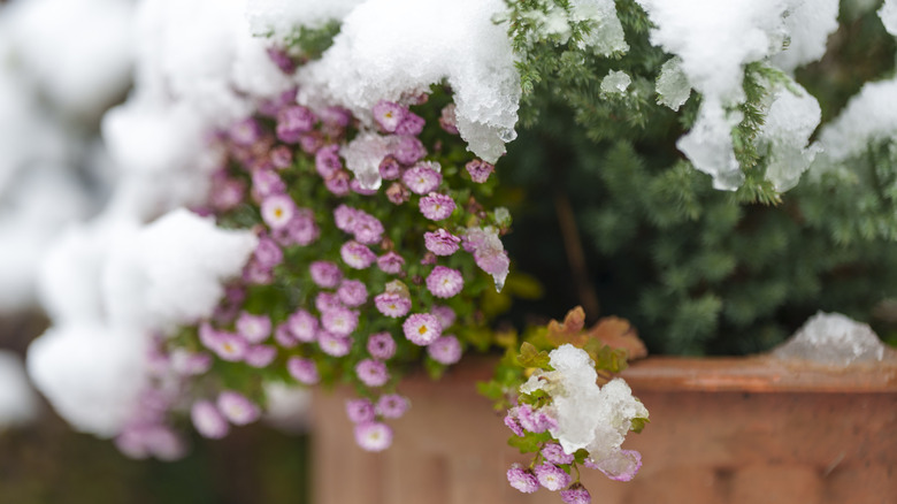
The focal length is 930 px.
(1) What distance separates the spot at 337,137 from the camera? Reply in plain English.
Solution: Approximately 24.0 inches.
(2) Which of the autumn-colored leaf located at 619,336 and the snow clump on flowers located at 585,404 is the camera farther from? Reply in plain English.
Solution: The autumn-colored leaf is farther.
(3) Would you say the snow patch on pot located at 834,342 lies more than 10 inches from where the camera is?
Solution: yes
